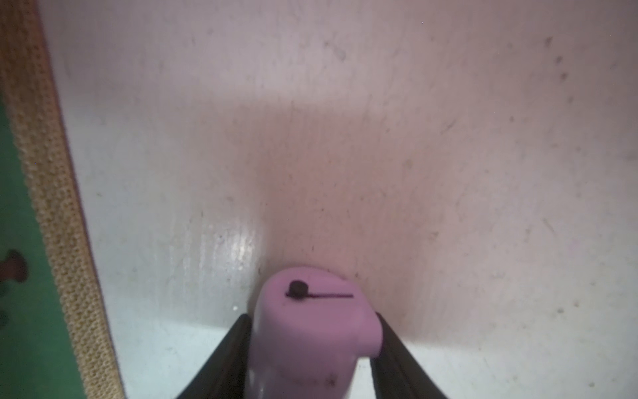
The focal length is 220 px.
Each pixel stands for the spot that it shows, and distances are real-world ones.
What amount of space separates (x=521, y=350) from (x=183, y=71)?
0.165m

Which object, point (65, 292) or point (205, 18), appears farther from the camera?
point (65, 292)

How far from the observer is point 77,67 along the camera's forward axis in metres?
0.071

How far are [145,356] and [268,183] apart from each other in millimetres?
100

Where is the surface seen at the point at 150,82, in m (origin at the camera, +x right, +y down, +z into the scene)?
(-0.051, -0.035, 0.071)

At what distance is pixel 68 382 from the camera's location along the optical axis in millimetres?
99

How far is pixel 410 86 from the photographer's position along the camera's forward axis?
7.0cm

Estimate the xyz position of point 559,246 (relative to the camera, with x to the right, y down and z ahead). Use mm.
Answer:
(92, 16, 82)

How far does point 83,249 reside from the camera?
0.088 metres

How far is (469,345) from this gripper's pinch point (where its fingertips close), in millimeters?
69

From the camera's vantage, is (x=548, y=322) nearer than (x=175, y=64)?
No

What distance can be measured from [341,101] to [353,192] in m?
0.029

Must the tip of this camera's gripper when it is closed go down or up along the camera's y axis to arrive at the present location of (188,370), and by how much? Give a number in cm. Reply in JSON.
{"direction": "down", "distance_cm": 2.5}

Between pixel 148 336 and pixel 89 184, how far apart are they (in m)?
0.066

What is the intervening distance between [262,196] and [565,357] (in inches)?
5.61

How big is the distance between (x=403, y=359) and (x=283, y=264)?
0.049m

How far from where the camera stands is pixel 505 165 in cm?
7.5

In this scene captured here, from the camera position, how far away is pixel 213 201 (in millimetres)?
82

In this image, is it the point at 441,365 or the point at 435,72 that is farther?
the point at 441,365

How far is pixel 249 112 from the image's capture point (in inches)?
2.88

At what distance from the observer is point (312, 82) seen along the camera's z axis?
0.230 ft

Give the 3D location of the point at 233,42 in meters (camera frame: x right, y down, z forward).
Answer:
(-0.023, -0.044, 0.068)

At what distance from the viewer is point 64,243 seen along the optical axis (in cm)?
8.6

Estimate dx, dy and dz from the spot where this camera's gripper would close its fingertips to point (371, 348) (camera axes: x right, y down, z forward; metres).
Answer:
(0.019, -0.006, -0.023)

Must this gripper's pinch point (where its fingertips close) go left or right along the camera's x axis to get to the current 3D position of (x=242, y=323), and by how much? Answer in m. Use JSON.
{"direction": "left", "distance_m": 0.026}
